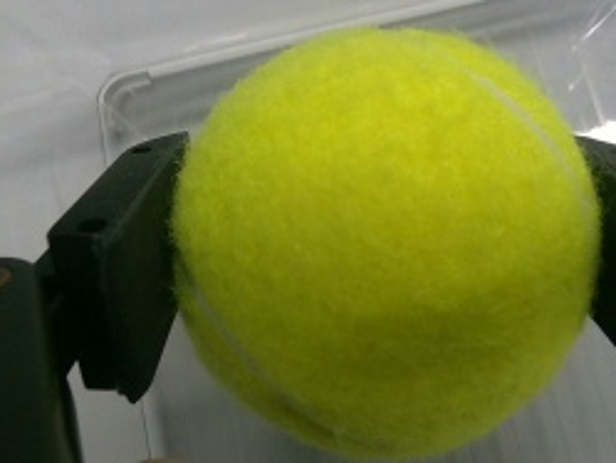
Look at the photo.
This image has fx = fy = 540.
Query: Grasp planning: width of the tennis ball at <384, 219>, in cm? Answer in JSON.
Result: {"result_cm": 6.7}
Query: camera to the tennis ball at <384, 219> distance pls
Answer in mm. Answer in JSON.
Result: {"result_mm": 74}
